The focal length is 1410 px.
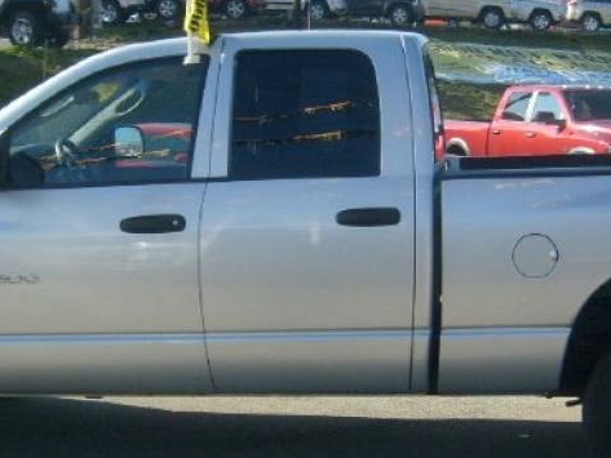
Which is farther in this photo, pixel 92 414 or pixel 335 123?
pixel 92 414

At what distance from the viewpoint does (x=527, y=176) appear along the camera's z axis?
6040 mm

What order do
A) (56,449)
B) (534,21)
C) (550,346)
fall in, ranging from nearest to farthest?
(550,346), (56,449), (534,21)

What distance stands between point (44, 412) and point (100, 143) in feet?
7.35

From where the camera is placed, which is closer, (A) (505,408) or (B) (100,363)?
(B) (100,363)

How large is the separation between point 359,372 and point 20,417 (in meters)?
2.51

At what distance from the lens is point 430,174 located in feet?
20.0

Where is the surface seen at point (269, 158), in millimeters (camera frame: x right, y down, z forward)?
(-158, -310, 6196)

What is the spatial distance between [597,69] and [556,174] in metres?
33.1

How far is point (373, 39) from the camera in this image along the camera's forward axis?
20.9 feet

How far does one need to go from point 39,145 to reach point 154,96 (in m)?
0.56

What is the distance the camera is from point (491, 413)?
7934mm

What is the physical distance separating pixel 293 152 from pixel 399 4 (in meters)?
35.5

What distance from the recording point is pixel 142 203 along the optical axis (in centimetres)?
612

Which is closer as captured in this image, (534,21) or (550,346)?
(550,346)

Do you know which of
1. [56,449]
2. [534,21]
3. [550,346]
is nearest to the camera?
[550,346]

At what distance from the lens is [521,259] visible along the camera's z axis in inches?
236

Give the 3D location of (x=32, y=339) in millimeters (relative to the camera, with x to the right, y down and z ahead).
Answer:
(-1192, 486, 6194)

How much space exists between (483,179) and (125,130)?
5.23 feet

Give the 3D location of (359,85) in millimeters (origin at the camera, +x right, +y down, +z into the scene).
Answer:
(241, -636, 6288)

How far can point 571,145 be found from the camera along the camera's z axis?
1898 centimetres

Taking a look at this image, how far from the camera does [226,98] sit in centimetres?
626

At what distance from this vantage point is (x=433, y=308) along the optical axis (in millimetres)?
6044
